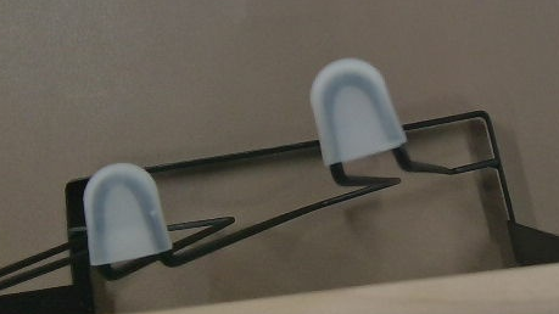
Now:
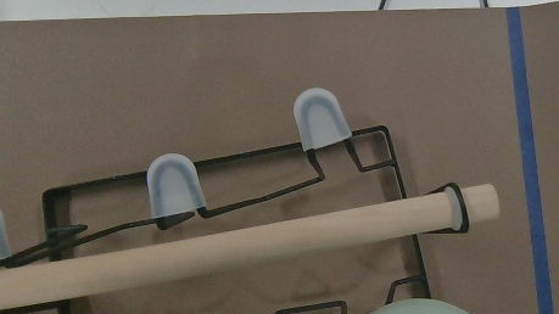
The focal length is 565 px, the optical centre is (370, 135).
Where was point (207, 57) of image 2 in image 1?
[256, 17]
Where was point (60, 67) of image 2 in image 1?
[88, 34]
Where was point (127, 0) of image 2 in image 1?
out of view
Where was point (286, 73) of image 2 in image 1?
[354, 35]
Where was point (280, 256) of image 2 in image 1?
out of view
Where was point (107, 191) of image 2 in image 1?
hidden
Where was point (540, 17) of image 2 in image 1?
out of view
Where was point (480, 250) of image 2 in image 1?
out of view
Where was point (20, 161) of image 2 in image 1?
[45, 146]
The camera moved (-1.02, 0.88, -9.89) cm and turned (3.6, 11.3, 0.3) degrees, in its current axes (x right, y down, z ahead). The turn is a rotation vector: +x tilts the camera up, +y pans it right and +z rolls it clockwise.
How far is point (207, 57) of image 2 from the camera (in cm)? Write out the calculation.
Same point in image 1: (256, 17)
Lens distortion: small
Corrected for the turn = (256, 17) rotated by (-3.6, -11.3, -0.3) degrees = (135, 49)
Shift in x = 135 - 207 = -72 px
Pixels from centre = 135 - 370 = -235 px
Depth = (focal length · move right - pixels from centre · move ahead) / shift = (565 · (-1.02) - (-235) · (-9.89)) / (-72) = (-576.3 - 2324.15) / (-72) = -2900.45 / (-72) = 40.3 cm
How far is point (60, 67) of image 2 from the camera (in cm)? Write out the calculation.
Same point in image 1: (88, 34)
Lens distortion: small
Corrected for the turn = (88, 34) rotated by (-3.6, -11.3, -0.3) degrees = (-65, 62)
Shift in x = -65 - 60 = -125 px
Pixels from centre = -65 - 370 = -435 px
Depth = (focal length · move right - pixels from centre · move ahead) / shift = (565 · (-1.02) - (-435) · (-9.89)) / (-125) = (-576.3 - 4302.15) / (-125) = -4878.45 / (-125) = 39.0 cm
